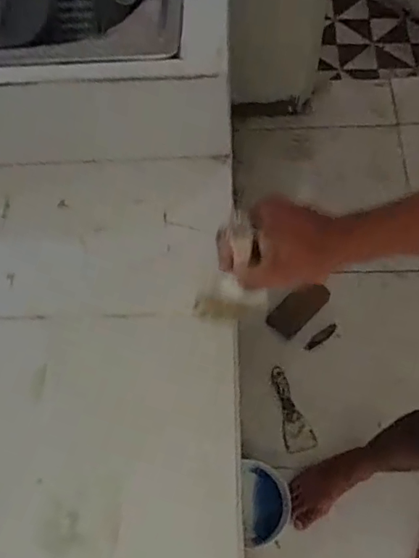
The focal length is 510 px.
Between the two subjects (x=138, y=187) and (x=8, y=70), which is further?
(x=138, y=187)

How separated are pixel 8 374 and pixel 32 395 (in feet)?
0.122

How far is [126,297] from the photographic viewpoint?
0.651 metres

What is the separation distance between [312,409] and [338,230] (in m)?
0.819

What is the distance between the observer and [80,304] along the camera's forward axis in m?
0.641

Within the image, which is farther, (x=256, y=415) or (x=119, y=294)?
(x=256, y=415)

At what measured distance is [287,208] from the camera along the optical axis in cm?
46.5

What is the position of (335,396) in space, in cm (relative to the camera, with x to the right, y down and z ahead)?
(30.0, 28.0, 119.9)

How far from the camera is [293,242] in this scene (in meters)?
0.464

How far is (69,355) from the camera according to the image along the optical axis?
2.058 ft

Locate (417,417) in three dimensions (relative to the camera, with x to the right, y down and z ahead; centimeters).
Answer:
(33.8, 22.8, 82.1)

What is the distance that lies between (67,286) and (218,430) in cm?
26.3

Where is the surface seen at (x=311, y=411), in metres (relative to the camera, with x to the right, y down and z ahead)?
(0.240, 0.313, 1.187)

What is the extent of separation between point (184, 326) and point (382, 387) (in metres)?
0.730

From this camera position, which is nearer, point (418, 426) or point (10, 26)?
point (10, 26)

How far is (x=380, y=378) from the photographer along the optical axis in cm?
121.0

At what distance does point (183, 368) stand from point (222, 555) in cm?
22.4

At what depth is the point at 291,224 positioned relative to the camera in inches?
18.22

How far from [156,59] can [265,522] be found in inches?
37.09

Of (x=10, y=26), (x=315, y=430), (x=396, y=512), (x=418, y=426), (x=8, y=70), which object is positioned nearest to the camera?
(x=8, y=70)

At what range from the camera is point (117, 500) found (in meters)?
0.576

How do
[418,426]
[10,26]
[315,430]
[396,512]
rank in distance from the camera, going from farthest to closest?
[315,430]
[396,512]
[418,426]
[10,26]

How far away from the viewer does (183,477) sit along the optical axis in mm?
609
